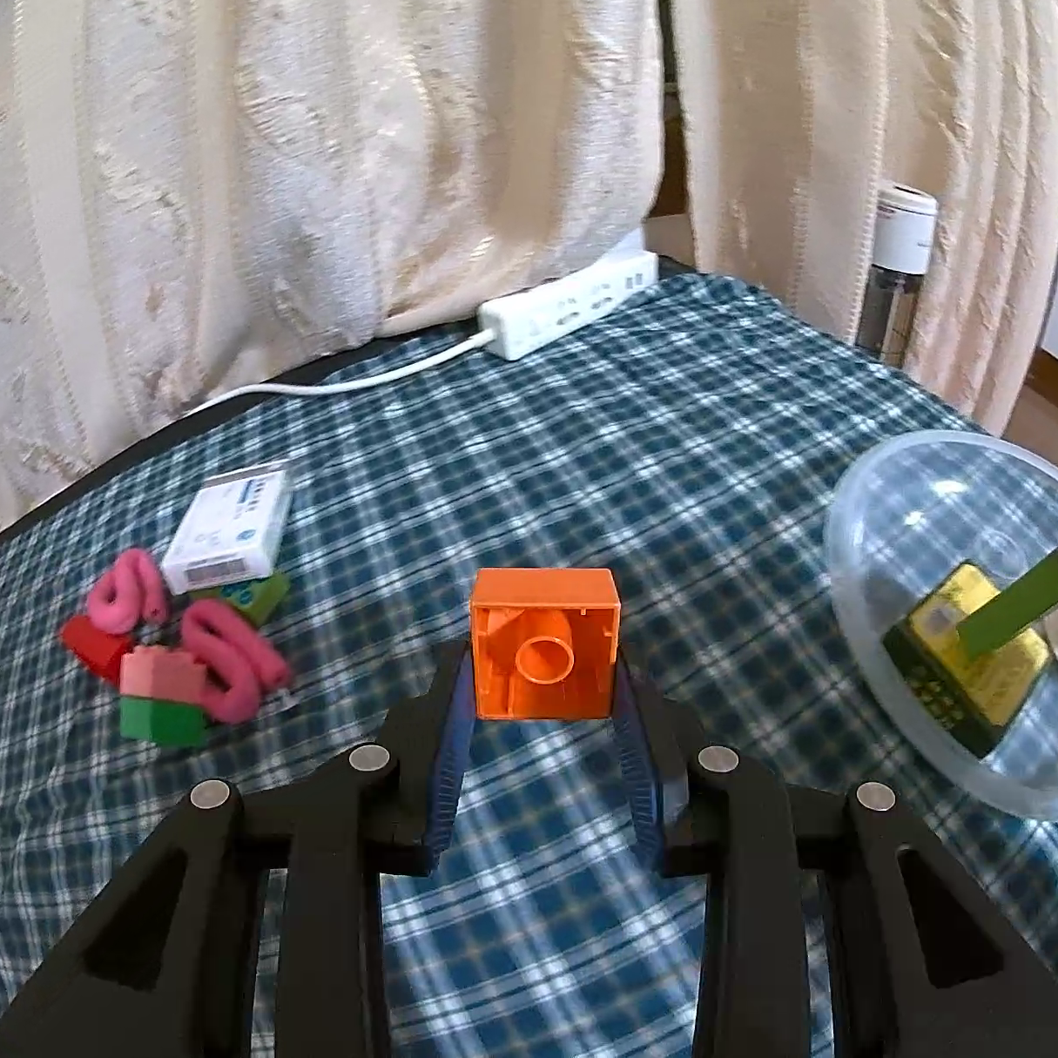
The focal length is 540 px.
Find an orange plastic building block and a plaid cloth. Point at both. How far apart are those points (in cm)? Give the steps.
Orange plastic building block: at (545, 631), depth ~ 11.0 cm
Plaid cloth: at (676, 447), depth ~ 30.6 cm
Gap in the image plane ~ 10.2 cm
Depth gap = 30.6 - 11.0 = 19.6 cm
Straight-line distance = sqrt(gap in the image plane**2 + depth gap**2) = sqrt(10.2**2 + 19.6**2) = 22.1 cm
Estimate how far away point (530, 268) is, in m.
0.375
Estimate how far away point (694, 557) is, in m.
0.248
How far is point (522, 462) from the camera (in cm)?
31.5
